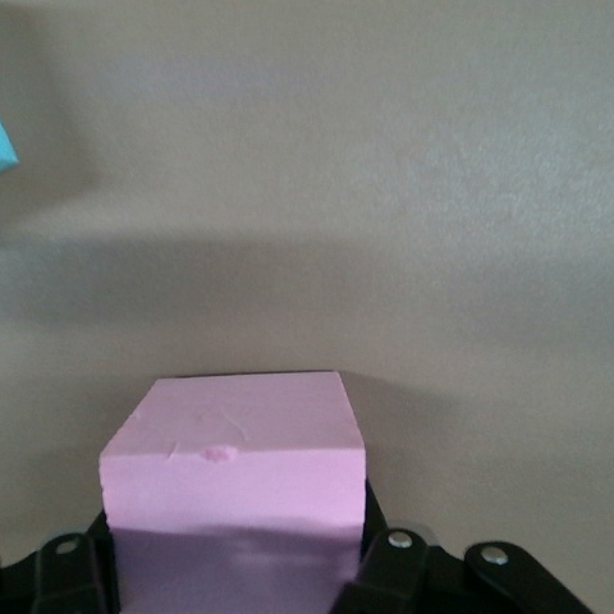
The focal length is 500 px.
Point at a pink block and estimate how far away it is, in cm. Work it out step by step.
Location: (233, 473)
Endpoints: (104, 493), (363, 493)
Apparent span = 363 - 104 = 259 px
True span ≈ 6.1 cm
Depth = focal length · true span / apparent span = 500 · 6.1 / 259 = 11.8 cm
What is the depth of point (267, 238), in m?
0.164
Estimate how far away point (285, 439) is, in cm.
12.2
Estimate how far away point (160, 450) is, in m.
0.119
